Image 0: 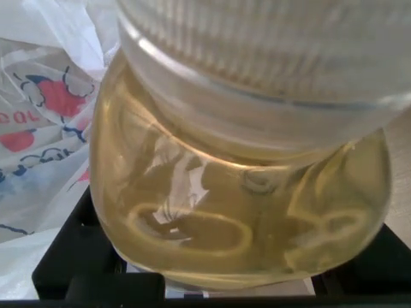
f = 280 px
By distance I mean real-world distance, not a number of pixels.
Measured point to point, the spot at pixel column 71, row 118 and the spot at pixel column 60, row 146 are 3.0 cm apart.
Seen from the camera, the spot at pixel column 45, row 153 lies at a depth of 23.4 cm.
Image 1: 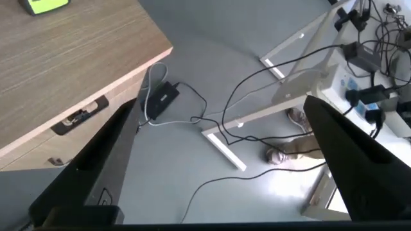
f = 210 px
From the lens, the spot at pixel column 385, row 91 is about 46.9 cm away.
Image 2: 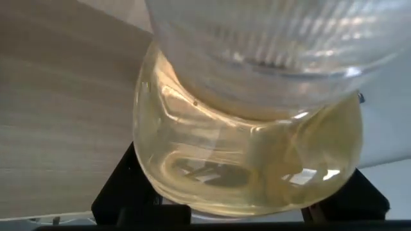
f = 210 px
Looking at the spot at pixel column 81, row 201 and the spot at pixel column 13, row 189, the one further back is the spot at pixel column 81, row 201.
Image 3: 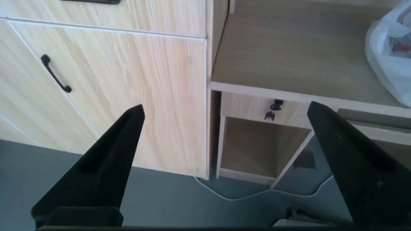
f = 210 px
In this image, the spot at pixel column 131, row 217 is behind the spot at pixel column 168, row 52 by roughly 49.7 cm.
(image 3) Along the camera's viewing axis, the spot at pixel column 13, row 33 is 44.2 cm out.
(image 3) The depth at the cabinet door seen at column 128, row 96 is 53.6 cm.
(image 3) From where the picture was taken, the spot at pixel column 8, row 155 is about 109.2 cm away.
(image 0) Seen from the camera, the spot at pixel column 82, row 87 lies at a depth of 26.4 cm.
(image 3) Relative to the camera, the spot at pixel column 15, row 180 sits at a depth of 100.6 cm.
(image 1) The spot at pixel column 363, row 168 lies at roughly 7.7 cm from the camera.
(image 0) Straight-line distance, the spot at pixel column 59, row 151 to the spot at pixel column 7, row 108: 5.5 cm.
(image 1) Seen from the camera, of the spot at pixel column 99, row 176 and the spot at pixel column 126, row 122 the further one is the spot at pixel column 126, row 122.
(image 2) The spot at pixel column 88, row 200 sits 37.6 cm from the camera.
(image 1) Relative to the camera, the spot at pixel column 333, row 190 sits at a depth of 128.5 cm.
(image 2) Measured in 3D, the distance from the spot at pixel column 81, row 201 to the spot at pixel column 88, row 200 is 1.2 cm.
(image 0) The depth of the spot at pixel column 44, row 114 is 24.0 cm.
